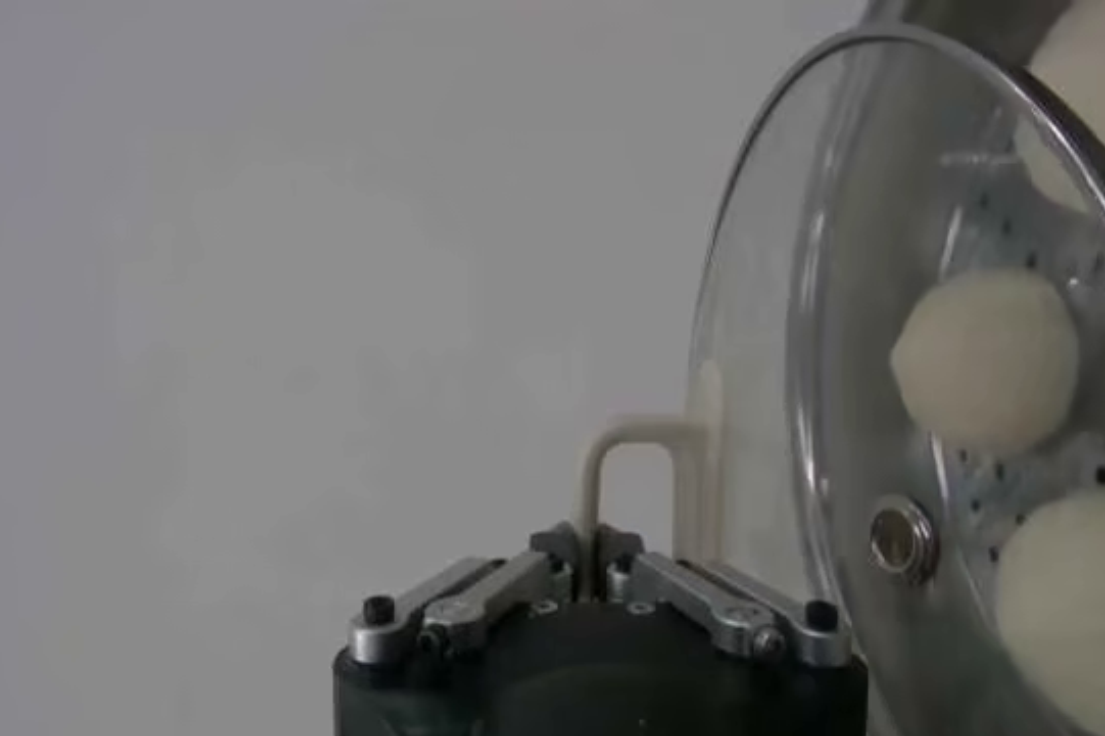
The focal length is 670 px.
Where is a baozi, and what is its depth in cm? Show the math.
Position in the image: (985, 360)
Edges: (953, 279), (1025, 451)
Size in pixels = √((1025 - 953)² + (451 - 279)²) = 186 px
Physical size ≈ 6.8 cm
Depth = focal length × physical size / size in pixels = 670 × 6.8 / 186 = 24.5 cm
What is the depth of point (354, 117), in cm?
51.1
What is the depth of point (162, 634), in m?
0.529
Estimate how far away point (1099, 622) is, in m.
0.187
